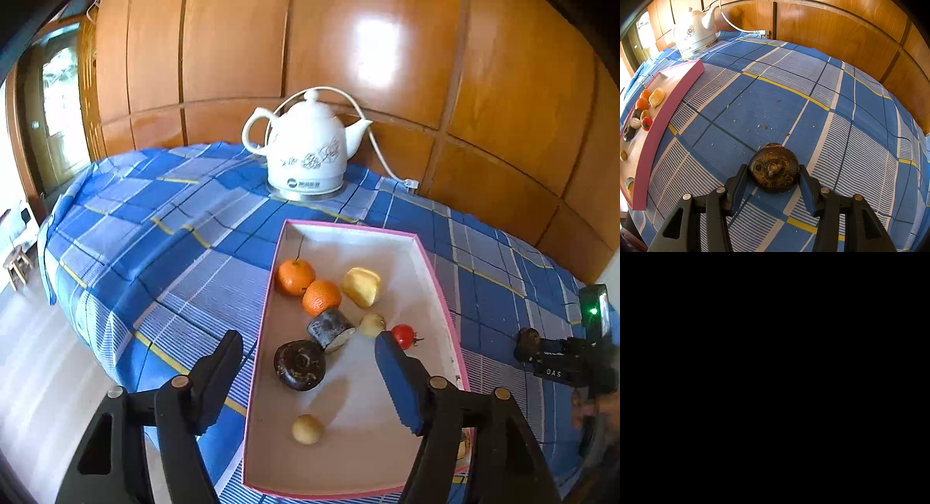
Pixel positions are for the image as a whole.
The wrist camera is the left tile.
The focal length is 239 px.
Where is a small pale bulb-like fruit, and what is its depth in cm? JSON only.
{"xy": [373, 325], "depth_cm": 21.5}
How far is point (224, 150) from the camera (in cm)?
59.9
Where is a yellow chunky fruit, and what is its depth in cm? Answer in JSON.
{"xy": [361, 287], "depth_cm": 25.0}
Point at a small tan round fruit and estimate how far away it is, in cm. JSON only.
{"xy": [307, 429], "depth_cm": 15.1}
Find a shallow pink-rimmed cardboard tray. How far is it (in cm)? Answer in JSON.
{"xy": [413, 291], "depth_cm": 27.8}
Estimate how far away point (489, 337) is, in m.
0.241
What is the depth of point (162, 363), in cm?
18.6
